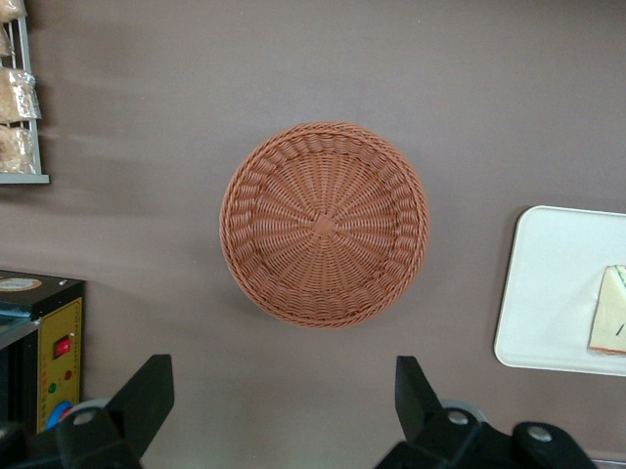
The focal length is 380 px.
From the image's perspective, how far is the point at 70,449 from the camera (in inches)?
3.67

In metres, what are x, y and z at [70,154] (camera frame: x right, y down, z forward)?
(-0.368, -0.128, 0.566)

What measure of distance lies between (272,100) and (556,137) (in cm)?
42.6

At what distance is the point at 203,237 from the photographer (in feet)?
1.93

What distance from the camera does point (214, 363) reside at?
0.62m

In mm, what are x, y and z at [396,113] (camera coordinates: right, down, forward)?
(119, -185, 557)

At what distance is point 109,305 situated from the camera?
605mm

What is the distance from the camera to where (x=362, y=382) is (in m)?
0.63

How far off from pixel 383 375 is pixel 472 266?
9.04 inches

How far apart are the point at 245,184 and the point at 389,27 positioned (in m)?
0.30

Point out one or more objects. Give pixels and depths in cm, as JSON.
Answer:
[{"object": "basket", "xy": [325, 223], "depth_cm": 57.0}]

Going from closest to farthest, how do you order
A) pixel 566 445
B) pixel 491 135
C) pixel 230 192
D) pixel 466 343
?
1. pixel 566 445
2. pixel 230 192
3. pixel 491 135
4. pixel 466 343

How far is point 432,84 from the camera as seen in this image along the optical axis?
0.55 meters

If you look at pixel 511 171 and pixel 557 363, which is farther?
pixel 557 363

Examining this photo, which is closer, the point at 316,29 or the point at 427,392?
the point at 427,392

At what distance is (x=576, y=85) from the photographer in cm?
55.2

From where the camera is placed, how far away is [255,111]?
0.56 m

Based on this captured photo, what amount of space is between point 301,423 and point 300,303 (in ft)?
0.74
